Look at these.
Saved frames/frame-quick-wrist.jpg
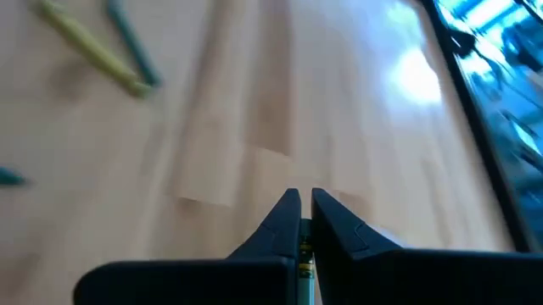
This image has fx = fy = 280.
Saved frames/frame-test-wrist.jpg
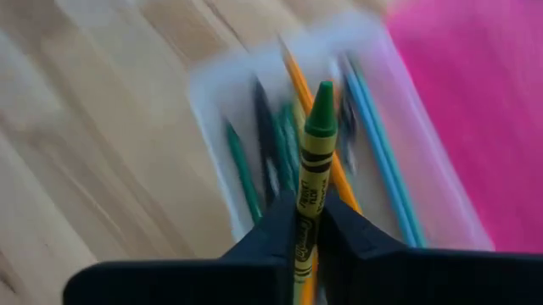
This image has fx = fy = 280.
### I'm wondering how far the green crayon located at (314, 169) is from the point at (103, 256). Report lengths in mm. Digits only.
184

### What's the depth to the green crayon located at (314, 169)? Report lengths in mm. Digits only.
73

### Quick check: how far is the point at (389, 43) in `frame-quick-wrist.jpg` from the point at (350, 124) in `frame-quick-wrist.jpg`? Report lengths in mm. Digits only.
204

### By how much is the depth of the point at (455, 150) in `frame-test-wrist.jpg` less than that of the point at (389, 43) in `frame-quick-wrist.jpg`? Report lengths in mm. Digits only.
205

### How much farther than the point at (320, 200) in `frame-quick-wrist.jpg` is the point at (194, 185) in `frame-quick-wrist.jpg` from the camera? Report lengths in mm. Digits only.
79

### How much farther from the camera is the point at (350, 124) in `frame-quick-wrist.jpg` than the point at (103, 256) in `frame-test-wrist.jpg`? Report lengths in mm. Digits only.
89

